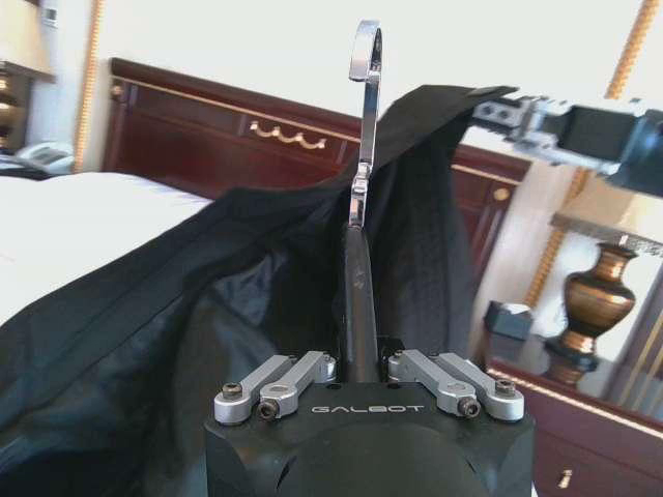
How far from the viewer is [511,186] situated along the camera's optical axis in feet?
5.053

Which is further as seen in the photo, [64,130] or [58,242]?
[64,130]

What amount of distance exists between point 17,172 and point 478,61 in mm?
1973

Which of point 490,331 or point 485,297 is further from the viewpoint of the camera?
point 485,297

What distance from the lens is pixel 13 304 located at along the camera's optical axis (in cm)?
71.2

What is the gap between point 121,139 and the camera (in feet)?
6.694

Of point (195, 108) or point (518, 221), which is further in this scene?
point (195, 108)

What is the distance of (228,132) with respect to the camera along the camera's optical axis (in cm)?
185.8

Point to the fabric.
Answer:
(155, 343)

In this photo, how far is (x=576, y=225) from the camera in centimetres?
129.1

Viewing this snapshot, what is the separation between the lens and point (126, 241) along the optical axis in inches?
40.68

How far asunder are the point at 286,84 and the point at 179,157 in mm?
625

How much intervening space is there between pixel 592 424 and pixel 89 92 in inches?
101.47

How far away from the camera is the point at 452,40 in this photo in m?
1.595

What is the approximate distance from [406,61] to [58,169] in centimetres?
170.2

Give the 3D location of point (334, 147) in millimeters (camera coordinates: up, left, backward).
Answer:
(450, -2, -1725)

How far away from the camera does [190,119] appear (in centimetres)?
190.6

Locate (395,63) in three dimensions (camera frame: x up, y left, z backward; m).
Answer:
(0.781, -0.252, -1.665)
